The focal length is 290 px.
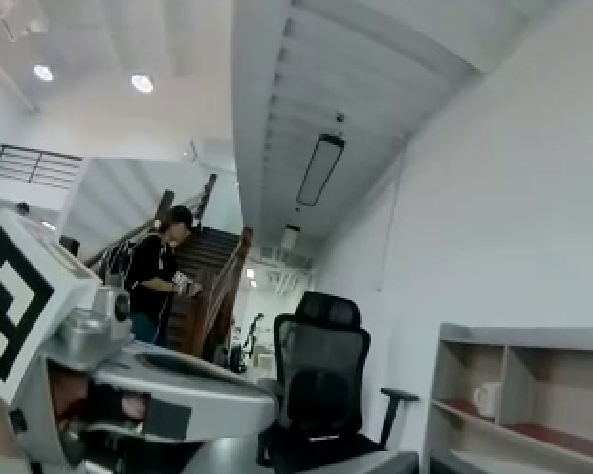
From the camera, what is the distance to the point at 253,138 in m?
2.84

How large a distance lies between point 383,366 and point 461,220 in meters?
0.91

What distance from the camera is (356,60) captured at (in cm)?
183.1

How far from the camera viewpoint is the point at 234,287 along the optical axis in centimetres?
433.4

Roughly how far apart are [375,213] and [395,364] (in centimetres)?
145.9

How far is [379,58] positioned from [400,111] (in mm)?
462

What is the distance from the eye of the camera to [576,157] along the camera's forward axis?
58.1cm

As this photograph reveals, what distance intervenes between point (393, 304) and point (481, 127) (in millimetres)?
1072

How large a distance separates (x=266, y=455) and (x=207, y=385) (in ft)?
3.86

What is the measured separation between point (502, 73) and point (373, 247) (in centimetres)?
148.6

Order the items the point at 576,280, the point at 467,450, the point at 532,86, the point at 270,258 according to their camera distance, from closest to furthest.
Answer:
the point at 576,280
the point at 467,450
the point at 532,86
the point at 270,258

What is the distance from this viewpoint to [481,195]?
3.371 ft

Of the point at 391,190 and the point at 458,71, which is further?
the point at 391,190

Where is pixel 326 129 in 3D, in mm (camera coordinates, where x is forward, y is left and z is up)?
(2554, -212, 929)

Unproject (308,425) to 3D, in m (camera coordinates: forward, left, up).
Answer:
(1.226, 0.002, -0.880)

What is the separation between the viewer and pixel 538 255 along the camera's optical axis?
627mm

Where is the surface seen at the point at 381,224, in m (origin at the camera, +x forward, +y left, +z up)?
(2.227, -0.645, 0.112)

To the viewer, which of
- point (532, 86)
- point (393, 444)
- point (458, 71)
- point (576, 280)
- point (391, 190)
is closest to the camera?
point (576, 280)

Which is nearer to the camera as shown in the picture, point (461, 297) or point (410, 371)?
point (461, 297)

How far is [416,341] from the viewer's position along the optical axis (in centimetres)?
118.2

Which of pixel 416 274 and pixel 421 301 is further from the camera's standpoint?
pixel 416 274

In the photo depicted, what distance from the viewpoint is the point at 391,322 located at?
152.8 centimetres

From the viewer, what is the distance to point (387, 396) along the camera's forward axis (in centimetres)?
130.1
